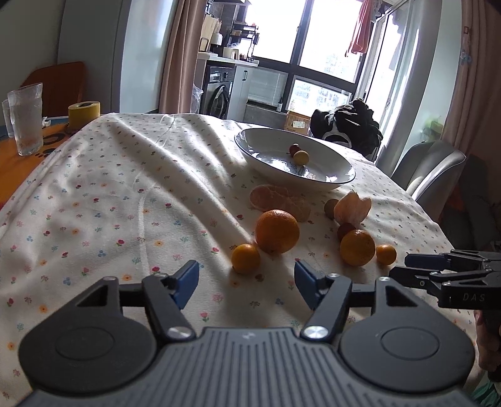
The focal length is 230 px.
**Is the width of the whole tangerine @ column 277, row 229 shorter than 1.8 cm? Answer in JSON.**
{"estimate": false}

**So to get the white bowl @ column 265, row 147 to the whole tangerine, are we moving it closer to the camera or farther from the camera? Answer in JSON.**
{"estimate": "closer"}

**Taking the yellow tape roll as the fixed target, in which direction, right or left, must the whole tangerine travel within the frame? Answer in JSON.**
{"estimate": "left"}

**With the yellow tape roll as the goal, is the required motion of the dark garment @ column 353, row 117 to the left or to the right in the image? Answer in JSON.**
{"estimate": "left"}

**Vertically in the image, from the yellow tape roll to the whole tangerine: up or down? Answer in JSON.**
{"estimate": "down"}

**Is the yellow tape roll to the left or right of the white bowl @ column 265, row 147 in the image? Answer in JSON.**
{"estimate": "left"}

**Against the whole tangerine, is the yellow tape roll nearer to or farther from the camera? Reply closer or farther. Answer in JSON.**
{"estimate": "farther"}

